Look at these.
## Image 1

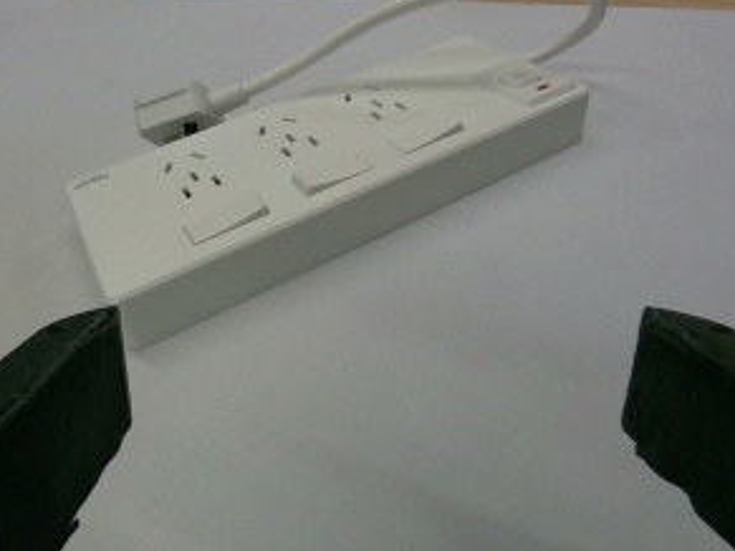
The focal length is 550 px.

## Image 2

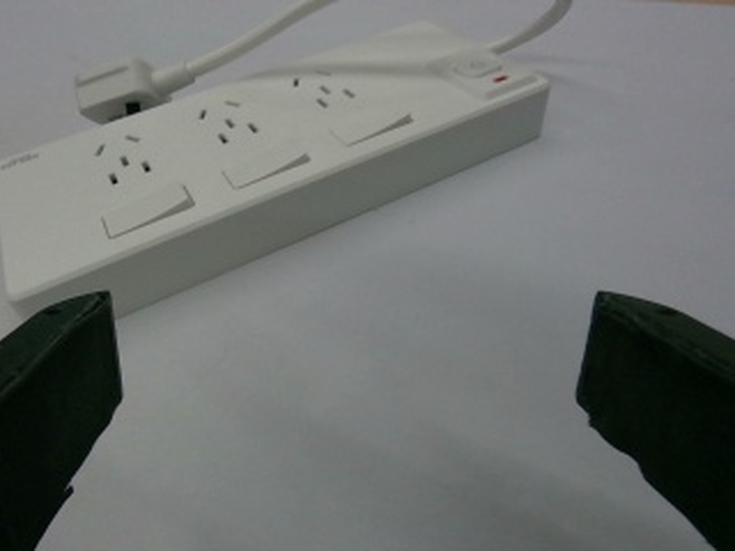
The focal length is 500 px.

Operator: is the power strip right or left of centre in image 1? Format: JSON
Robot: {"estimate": "left"}
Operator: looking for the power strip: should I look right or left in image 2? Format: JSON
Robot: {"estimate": "left"}
